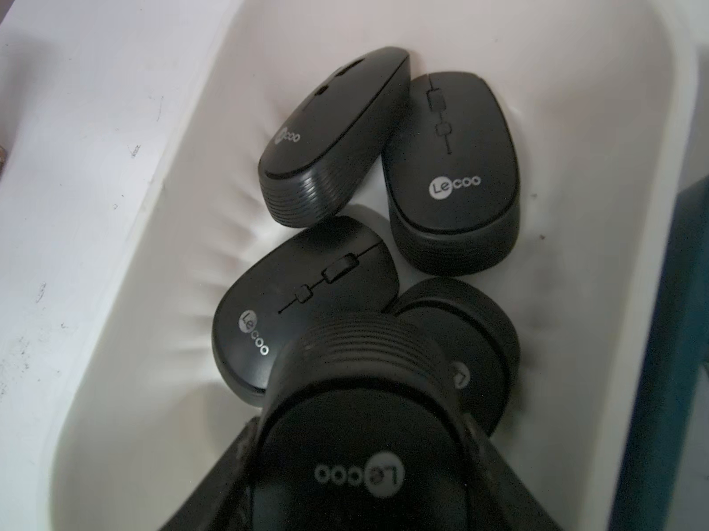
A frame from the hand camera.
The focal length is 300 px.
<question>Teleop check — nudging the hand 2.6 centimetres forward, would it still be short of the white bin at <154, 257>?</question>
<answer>Yes</answer>
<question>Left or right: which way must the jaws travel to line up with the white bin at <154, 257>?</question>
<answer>Left</answer>
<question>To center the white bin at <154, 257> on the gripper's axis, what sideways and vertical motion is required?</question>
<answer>Left 8.0 centimetres; up 3.8 centimetres</answer>
